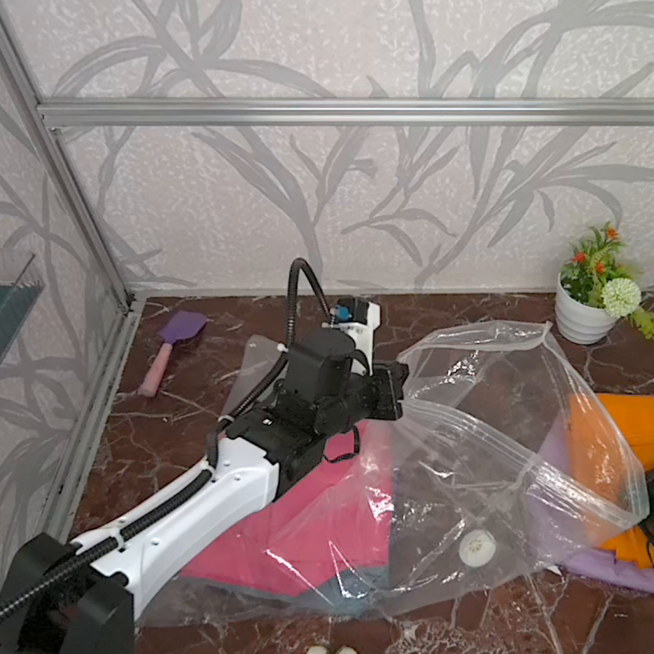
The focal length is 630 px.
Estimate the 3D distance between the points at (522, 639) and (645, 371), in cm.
52.0
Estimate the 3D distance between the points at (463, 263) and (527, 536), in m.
0.62
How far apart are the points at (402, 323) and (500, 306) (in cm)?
19.5
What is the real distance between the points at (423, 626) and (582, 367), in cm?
53.3
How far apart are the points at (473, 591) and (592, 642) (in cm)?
16.5
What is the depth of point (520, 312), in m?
1.21
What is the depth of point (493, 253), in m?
1.21
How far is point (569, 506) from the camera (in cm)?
74.0
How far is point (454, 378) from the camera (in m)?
0.95
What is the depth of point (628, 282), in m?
1.03
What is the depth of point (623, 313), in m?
1.03
